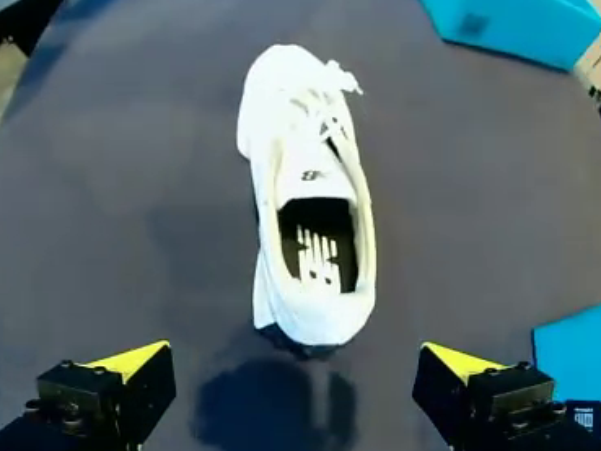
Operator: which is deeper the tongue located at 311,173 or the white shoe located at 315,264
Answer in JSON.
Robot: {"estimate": "white shoe"}
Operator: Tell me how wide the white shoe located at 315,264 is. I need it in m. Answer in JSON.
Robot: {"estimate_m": 0.075}
